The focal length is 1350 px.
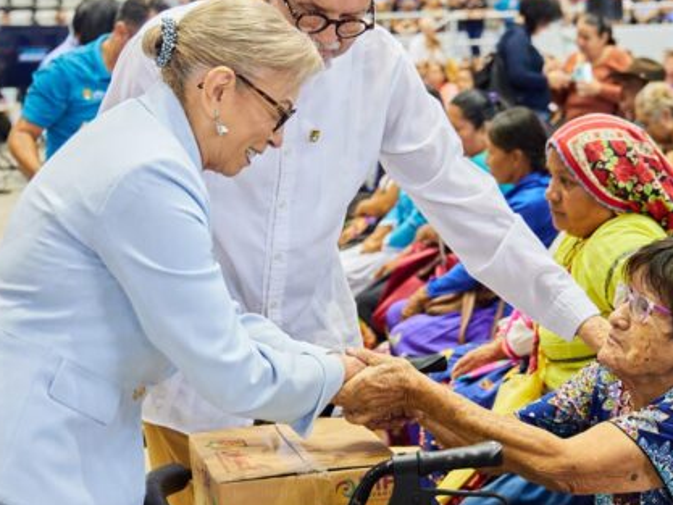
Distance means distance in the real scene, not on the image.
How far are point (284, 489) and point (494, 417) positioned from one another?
0.44 m

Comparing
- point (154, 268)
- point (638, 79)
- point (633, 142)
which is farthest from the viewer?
point (638, 79)

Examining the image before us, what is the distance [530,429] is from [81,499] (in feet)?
2.38

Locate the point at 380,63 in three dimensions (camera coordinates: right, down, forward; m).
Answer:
(0.08, -0.34, 2.43)

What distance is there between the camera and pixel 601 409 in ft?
7.92

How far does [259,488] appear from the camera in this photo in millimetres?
1768

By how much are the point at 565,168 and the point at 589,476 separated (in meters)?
1.37

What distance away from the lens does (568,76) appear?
312 inches

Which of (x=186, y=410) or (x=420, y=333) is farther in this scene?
(x=420, y=333)

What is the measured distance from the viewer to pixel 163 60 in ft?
5.74

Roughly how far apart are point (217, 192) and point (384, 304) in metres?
3.16

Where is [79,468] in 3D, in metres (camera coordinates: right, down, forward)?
(-0.31, 0.26, 1.65)

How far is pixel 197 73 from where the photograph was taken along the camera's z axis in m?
1.73

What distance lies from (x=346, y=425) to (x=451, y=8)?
1574 cm

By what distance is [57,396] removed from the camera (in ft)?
5.33

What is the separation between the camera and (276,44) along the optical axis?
1.71 meters

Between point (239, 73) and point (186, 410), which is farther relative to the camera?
point (186, 410)

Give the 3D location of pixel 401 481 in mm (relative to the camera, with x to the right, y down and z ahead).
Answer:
(77, 273, 1612)

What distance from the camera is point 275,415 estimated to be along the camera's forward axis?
1739mm

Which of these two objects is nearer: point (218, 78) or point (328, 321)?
point (218, 78)

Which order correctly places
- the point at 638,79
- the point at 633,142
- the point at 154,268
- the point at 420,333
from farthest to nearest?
the point at 638,79 > the point at 420,333 > the point at 633,142 > the point at 154,268

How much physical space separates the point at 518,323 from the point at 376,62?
143 centimetres

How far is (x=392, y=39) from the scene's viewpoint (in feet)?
8.11
